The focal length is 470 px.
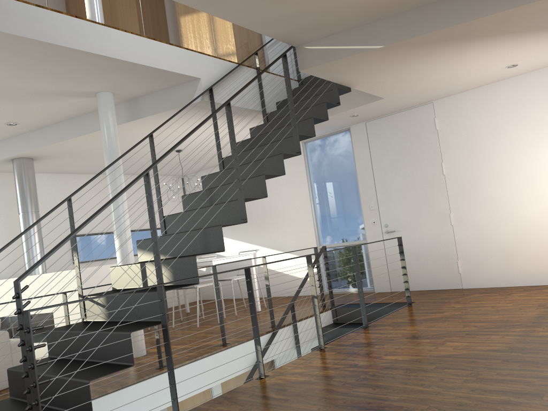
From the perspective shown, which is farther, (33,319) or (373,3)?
(33,319)

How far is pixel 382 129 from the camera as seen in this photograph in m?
5.95

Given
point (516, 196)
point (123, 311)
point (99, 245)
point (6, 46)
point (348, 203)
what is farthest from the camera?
point (99, 245)

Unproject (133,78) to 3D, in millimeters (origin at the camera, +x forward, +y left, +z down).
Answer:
(4088, 1211, -1202)

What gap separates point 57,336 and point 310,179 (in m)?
4.47

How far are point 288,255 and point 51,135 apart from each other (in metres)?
3.54

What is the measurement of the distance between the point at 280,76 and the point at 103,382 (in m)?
3.56

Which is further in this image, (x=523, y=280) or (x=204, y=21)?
(x=523, y=280)

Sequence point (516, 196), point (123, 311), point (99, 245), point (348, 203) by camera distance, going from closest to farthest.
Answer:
point (123, 311)
point (516, 196)
point (348, 203)
point (99, 245)

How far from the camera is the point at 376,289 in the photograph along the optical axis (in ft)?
20.1

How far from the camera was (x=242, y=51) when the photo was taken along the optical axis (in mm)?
4949

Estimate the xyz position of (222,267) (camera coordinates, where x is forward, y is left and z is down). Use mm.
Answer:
(7884, 849, 830)

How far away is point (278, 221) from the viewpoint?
7089 mm

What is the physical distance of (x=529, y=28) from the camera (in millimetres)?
3664

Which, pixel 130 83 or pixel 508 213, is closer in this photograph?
pixel 130 83

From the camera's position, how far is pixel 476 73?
468 centimetres

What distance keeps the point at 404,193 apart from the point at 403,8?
2.72 m

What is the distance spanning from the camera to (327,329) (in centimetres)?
516

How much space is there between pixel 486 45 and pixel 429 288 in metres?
2.87

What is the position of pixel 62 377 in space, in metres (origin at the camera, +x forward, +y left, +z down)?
(2.35, 1.05, 0.79)

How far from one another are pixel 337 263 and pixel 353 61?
3.35 m

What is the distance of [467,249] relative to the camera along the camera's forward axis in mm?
5380

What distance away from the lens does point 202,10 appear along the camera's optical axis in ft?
10.2
